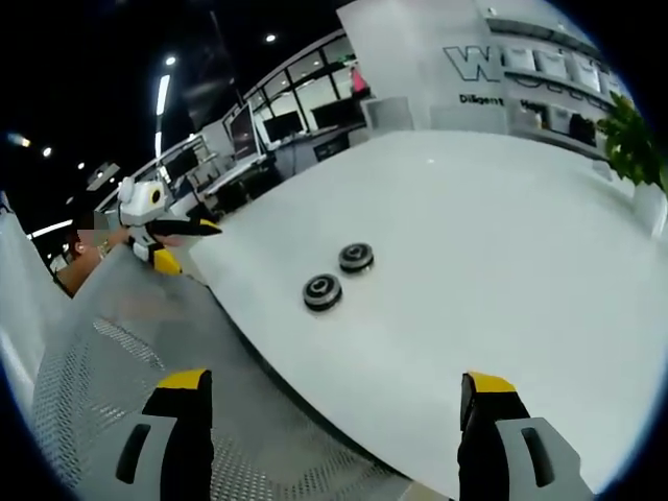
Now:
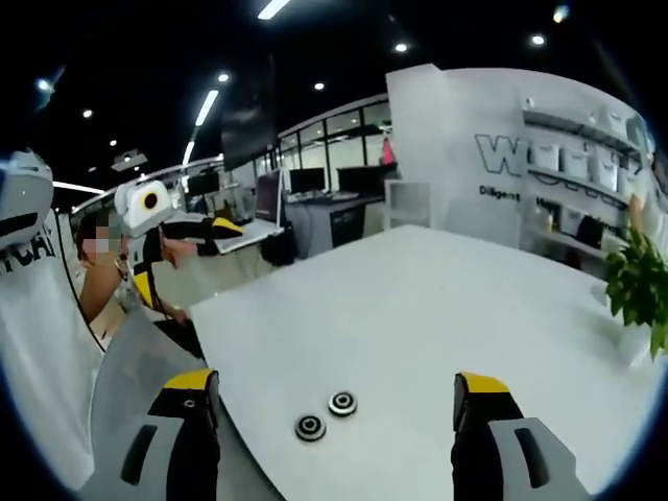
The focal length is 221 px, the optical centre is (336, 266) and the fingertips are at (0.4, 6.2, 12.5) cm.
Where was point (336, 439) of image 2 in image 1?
[352, 299]
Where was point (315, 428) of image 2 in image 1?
[327, 288]
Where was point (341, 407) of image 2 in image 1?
[354, 259]
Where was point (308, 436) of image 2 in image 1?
[319, 301]
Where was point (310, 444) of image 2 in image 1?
[322, 311]
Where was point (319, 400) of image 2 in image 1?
[328, 264]
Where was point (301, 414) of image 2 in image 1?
[309, 280]
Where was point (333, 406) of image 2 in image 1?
[345, 260]
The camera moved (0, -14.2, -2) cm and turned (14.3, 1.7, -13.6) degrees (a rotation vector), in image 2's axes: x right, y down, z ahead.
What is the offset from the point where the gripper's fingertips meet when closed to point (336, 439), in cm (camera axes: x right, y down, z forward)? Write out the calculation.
In image 1: (352, 299)
Lens distortion: too large to triangulate
Depth by eye ≈ 23.2 cm
Right of the camera ≈ 0.0 cm
Down from the camera ≈ 23.6 cm
From the fingertips = (right, down, depth) - fingertips = (0.0, 23.6, 23.2) - (0.4, 6.2, 12.5) = (-0.4, 17.4, 10.7) cm
Between the fingers? no
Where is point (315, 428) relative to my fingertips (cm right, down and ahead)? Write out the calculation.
In image 1: (327, 288)
Lens distortion: too large to triangulate
Depth by eye ≈ 23.5 cm
Right of the camera ≈ -2.8 cm
Down from the camera ≈ 21.6 cm
From the fingertips = (right, down, depth) - fingertips = (-2.8, 21.6, 23.5) - (0.4, 6.2, 12.5) = (-3.2, 15.4, 11.0) cm
Between the fingers? no
